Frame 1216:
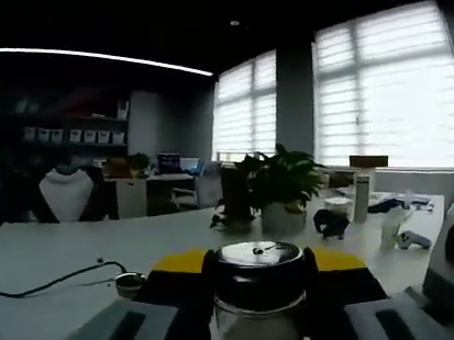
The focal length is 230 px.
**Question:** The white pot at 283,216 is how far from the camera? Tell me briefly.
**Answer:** Approximately 89.4 centimetres.

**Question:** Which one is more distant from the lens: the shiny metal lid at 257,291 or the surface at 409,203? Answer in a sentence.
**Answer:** The surface at 409,203 is the more distant one.

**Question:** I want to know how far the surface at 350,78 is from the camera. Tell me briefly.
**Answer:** 210.4 centimetres, roughly.

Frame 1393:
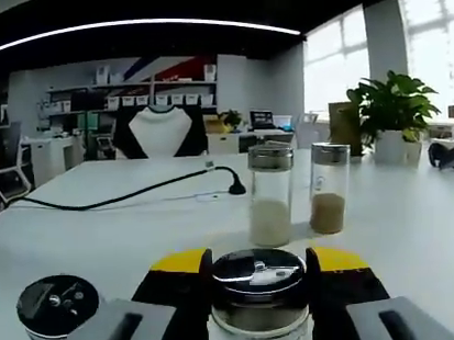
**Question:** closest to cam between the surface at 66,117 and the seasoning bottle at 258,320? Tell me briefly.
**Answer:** the seasoning bottle at 258,320

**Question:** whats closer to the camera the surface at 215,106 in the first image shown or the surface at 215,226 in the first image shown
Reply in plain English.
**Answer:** The surface at 215,226 in the first image shown, it seems.

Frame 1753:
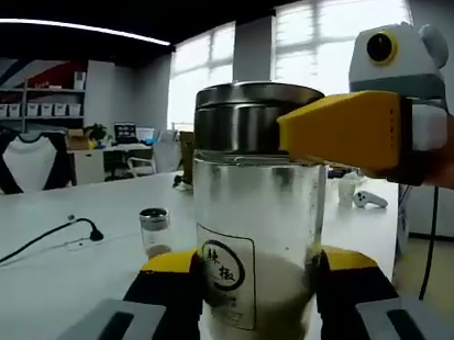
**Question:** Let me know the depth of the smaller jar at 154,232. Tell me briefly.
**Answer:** Roughly 37.4 centimetres from the viewpoint.

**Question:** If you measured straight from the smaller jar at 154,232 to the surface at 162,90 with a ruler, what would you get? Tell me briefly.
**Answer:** approx 451.1 centimetres

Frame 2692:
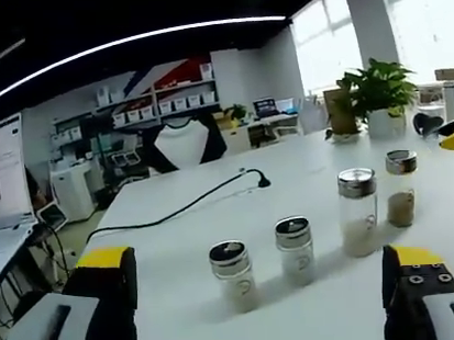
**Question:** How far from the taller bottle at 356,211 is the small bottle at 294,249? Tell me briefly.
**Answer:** 9.7 centimetres or so.

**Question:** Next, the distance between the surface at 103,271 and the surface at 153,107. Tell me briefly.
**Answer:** 528.2 centimetres or so.

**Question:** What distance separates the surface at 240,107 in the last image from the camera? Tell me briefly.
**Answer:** Somewhere near 330.6 centimetres.

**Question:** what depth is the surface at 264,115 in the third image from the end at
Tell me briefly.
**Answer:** Close to 332.2 centimetres.

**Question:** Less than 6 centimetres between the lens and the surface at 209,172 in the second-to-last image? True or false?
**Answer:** False.

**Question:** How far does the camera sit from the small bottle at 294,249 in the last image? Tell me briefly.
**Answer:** Approximately 25.2 centimetres.

